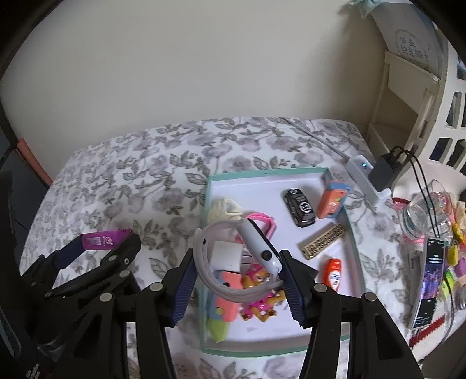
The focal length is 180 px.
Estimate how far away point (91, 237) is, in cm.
14.5
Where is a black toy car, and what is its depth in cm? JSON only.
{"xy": [300, 208], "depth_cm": 26.6}
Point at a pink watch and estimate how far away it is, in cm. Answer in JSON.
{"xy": [269, 221], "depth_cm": 27.8}
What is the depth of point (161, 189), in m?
0.368
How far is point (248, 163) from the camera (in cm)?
37.5
